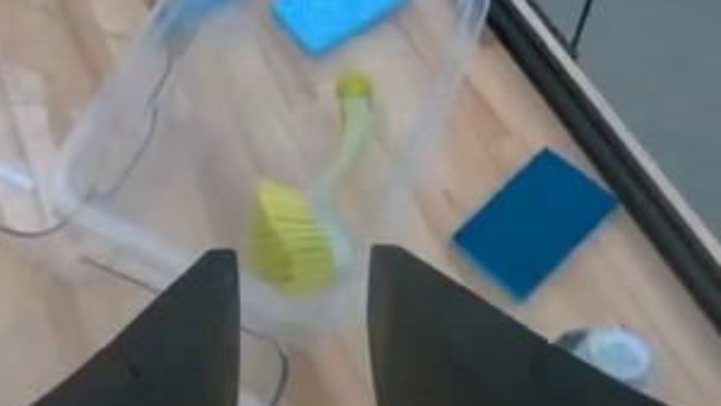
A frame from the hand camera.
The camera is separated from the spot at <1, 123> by 59.5 cm.
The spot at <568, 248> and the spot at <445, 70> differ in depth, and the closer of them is the spot at <445, 70>.
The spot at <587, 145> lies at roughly 60.0 cm from the camera.
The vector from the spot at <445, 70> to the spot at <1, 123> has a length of 36.5 cm.
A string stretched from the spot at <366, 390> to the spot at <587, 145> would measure 24.2 cm.
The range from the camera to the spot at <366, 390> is 52.1 cm.
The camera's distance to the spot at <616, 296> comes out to 56.0 cm.
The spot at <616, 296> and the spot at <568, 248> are 4.3 cm apart.
